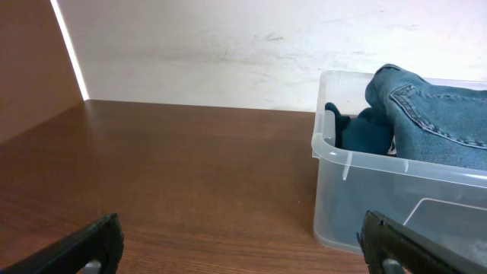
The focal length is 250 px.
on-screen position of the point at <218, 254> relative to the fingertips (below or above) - Below
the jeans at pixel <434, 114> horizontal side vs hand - Right
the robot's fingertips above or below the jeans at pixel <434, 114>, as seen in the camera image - Below
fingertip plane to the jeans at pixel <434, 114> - 18 cm
